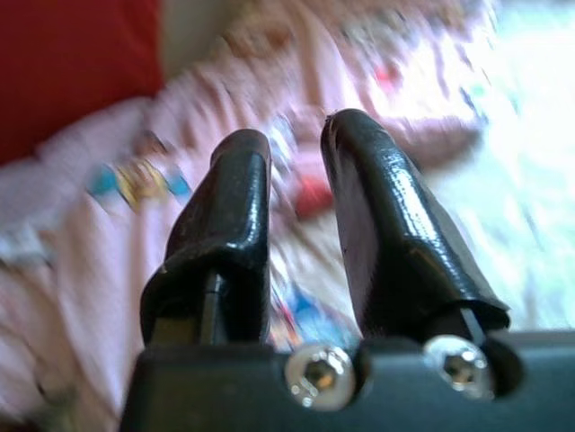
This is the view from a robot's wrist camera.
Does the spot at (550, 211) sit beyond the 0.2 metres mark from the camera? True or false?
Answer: True.
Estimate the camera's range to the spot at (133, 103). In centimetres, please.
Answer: 68.9 centimetres.
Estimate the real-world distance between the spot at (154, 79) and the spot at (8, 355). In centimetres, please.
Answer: 54.0 centimetres.
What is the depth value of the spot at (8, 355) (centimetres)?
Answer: 37.2 centimetres.
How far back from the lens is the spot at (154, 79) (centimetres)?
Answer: 71.8 centimetres.
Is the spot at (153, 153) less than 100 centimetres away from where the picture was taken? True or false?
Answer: True.
